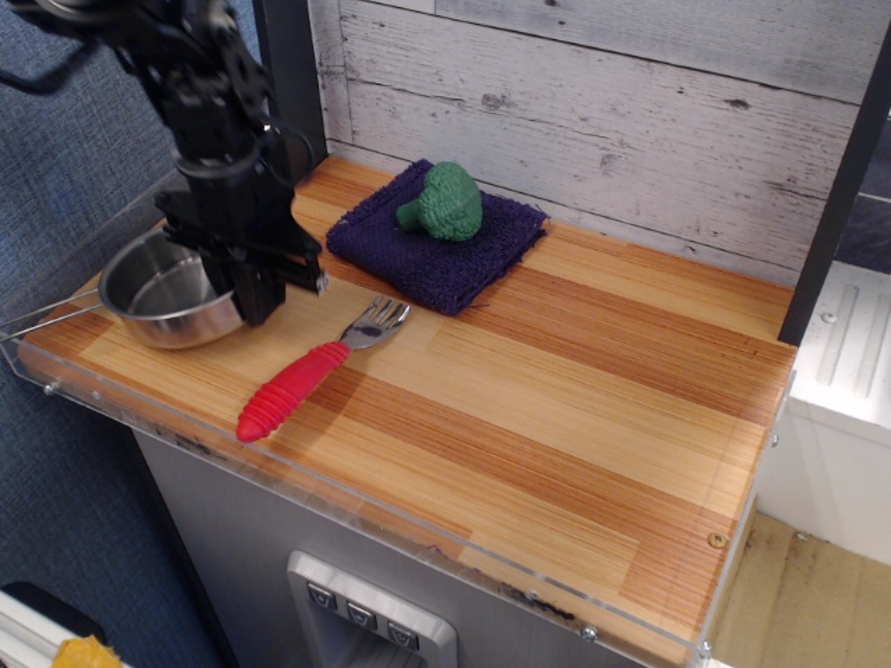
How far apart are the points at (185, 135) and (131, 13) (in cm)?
9.7
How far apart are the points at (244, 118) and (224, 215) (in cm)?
5.3
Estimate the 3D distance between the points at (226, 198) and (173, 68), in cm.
6.5
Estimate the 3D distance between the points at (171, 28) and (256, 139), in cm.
10.0
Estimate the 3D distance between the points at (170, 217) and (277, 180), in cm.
7.0
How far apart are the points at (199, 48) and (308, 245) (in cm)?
11.5
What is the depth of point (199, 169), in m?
0.395
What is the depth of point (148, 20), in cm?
30.7
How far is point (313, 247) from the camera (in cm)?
42.4
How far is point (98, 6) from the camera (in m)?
0.277
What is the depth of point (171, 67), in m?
0.399
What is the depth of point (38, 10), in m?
0.294
